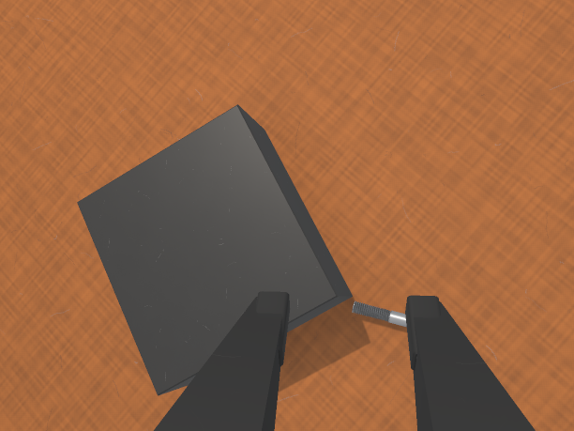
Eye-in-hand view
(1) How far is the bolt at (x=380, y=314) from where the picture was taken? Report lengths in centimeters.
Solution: 34.2 cm
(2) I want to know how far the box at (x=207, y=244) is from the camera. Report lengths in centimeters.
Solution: 33.3 cm
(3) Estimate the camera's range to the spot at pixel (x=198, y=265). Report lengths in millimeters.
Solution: 332 mm
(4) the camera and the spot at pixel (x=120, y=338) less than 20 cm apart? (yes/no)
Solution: no
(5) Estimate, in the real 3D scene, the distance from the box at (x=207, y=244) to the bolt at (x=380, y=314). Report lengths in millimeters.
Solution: 116 mm
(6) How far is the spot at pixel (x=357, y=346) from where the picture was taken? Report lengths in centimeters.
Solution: 35.3 cm
